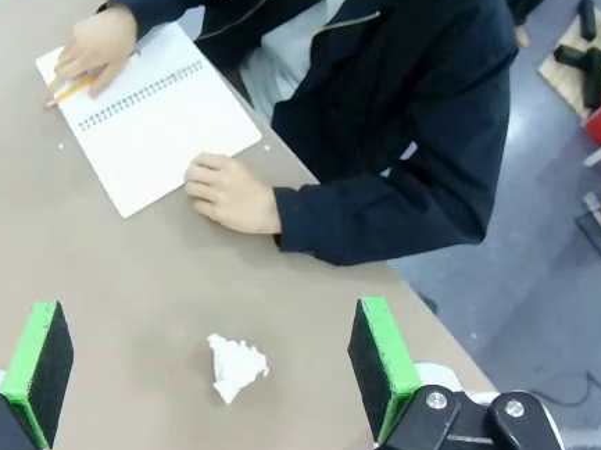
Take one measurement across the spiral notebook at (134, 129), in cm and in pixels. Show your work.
Physical size ≈ 21.1 cm
Edges: (87, 158), (220, 77)
Apparent size = √((220 − 87)² + (158 − 77)²) = 156 px
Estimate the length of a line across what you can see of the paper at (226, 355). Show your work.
Physical size ≈ 7.0 cm
Edges: (211, 336), (248, 383)
Apparent size = √((248 − 211)² + (383 − 336)²) = 60 px
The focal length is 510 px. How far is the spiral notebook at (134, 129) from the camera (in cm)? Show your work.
Distance = focal length × physical size ÷ apparent size = 510 × 21.1 ÷ 156 = 69.0 cm
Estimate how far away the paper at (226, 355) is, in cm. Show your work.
Distance = focal length × physical size ÷ apparent size = 510 × 7.0 ÷ 60 = 59.5 cm
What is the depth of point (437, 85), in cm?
55.9
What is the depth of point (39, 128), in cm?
63.7
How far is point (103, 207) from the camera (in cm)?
61.1
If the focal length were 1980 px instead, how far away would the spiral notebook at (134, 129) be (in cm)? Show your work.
Distance = focal length × physical size ÷ apparent size = 1980 × 21.1 ÷ 156 = 267.8 cm
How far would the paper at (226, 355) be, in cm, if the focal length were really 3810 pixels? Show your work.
Distance = focal length × physical size ÷ apparent size = 3810 × 7.0 ÷ 60 = 444.5 cm
